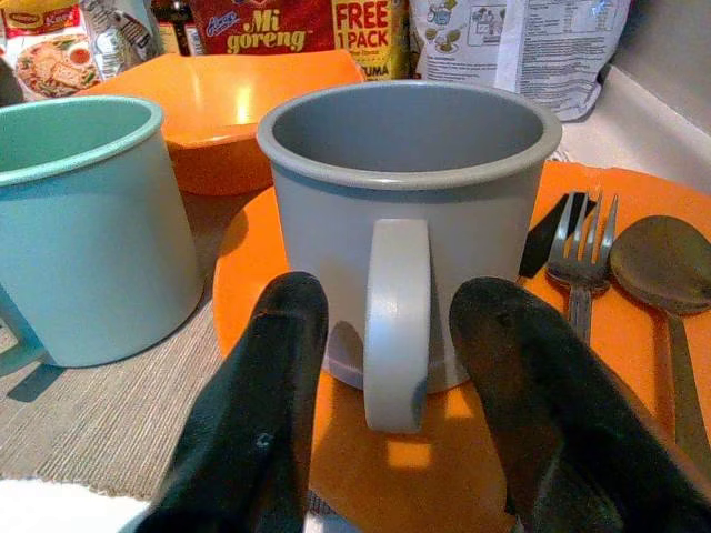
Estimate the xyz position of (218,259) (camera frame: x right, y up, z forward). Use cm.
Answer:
(-6.0, 0.1, 19.6)

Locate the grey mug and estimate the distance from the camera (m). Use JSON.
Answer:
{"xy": [410, 222], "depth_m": 0.104}

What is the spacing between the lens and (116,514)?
0.120 meters

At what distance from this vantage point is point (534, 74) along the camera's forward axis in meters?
0.340

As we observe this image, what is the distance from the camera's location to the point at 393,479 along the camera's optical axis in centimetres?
11.9

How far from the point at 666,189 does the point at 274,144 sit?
0.634 ft

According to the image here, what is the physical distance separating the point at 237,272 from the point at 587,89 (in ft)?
1.000

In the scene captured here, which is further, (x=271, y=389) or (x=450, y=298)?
(x=450, y=298)

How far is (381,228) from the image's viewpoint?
10.4cm

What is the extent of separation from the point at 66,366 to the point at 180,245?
0.060 meters

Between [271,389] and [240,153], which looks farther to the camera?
[240,153]

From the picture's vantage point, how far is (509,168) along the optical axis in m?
0.103

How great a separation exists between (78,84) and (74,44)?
0.034 metres

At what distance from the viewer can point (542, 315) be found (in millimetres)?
81

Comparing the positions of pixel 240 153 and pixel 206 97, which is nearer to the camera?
pixel 240 153

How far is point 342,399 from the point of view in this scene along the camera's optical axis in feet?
0.466

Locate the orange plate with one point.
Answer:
[467, 468]

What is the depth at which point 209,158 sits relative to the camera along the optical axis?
0.717 ft

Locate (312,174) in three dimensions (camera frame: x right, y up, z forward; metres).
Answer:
(-0.010, 0.021, 0.109)
